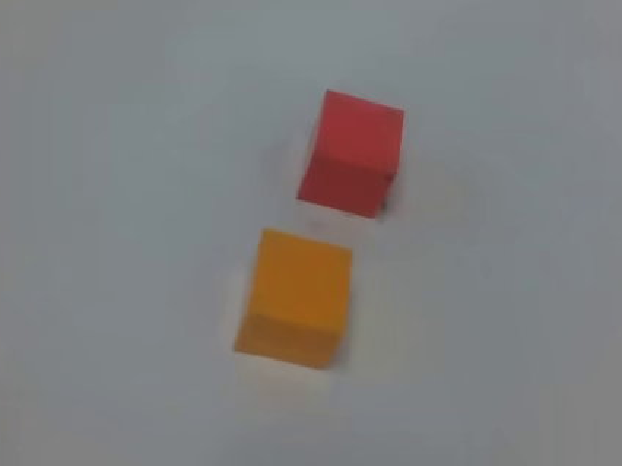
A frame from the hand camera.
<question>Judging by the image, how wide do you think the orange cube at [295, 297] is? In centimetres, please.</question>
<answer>4.0</answer>
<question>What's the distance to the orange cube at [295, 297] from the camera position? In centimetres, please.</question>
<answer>35.6</answer>
